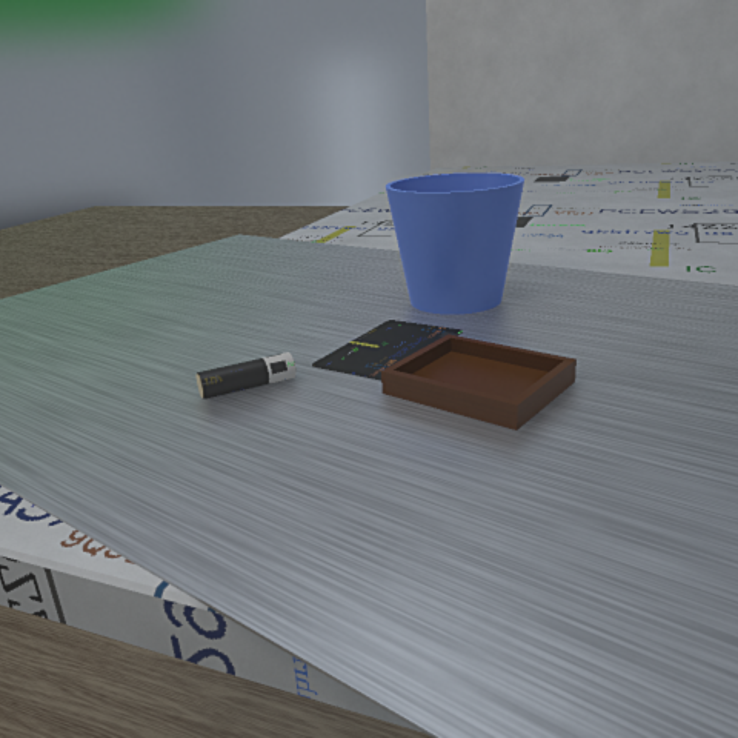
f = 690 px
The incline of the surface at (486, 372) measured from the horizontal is 0 degrees.
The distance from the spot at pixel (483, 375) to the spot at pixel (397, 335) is 8.7 centimetres.
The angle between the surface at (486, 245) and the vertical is 10 degrees.
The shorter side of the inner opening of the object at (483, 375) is 5.3 centimetres.
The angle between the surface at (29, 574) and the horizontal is 90 degrees.
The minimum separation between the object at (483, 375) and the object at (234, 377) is 5.0 centimetres.
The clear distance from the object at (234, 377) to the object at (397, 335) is 1.5 centimetres.
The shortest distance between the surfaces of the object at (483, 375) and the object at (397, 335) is 0.4 centimetres.
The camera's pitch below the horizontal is 22 degrees.
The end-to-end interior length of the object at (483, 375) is 6.6 centimetres.
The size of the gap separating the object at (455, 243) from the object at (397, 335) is 2.4 centimetres.
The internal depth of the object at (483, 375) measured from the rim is 0.8 centimetres.
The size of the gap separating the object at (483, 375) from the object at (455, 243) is 6.9 centimetres.
